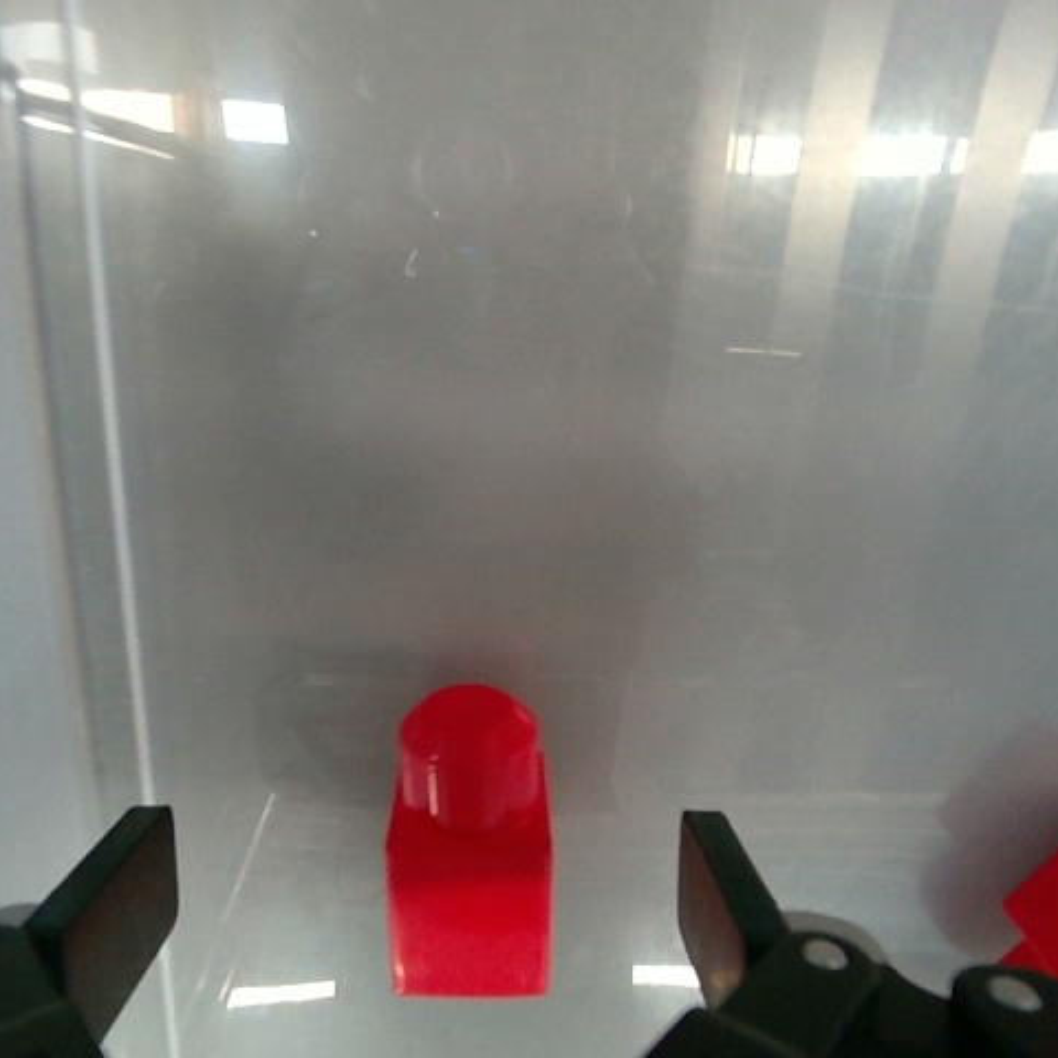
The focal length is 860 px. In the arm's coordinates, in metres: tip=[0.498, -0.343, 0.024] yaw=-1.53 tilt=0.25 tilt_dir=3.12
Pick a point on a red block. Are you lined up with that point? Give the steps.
Red block: at (468, 849)
Where the gripper would land: (427, 861)
Error right in the picture ≈ 0.008 m
Error up in the picture ≈ 0.008 m
Picture right, in the arm's axes = (cos(yaw), sin(yaw)) = (cos(-1.53), sin(-1.53)) = (0.041, -0.999)
Picture up, in the arm's axes = (-sin(yaw), cos(yaw)) = (0.999, 0.041)
Move = error right × picture right + error up × picture up = 0.008 × (0.041, -0.999) + 0.008 × (0.999, 0.041) = (0.008, -0.008) m
Goal = tip + move = (0.498, -0.343) + (0.008, -0.008) = (0.506, -0.351) m
Length of the move = √(0.008² + (-0.008)²) = 0.011 m
Lined up (within 0.02 m)? 0.011 < 0.02, so yes
